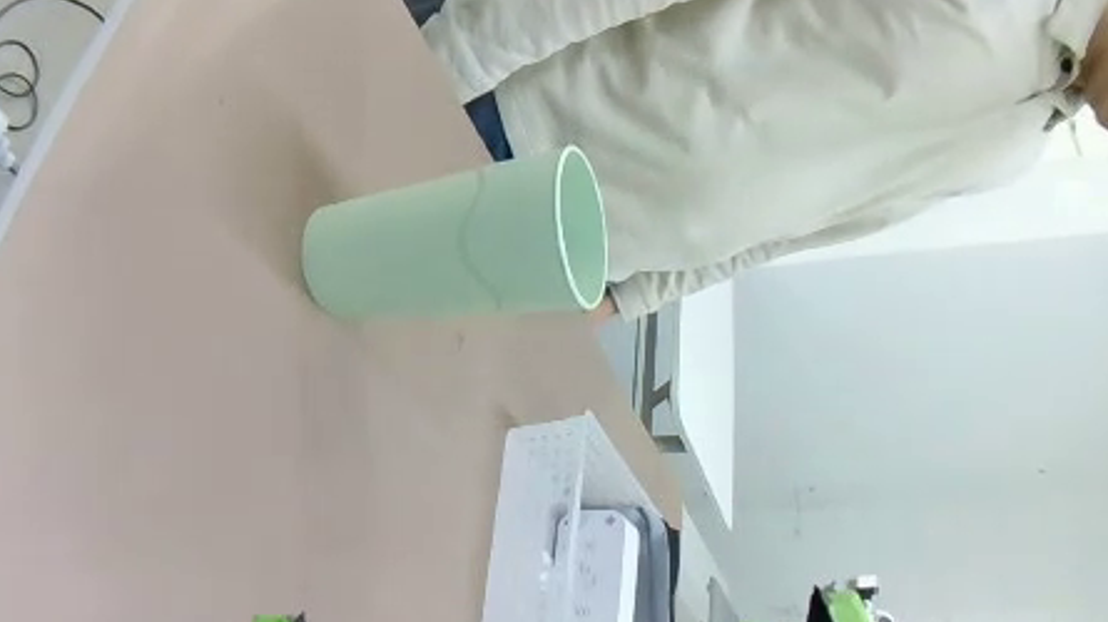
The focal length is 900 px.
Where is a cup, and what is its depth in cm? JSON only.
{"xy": [454, 237], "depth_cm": 45.6}
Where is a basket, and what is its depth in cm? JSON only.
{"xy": [526, 513], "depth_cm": 72.1}
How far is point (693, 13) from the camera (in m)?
0.761
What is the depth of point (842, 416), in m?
3.057
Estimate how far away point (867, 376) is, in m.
2.835
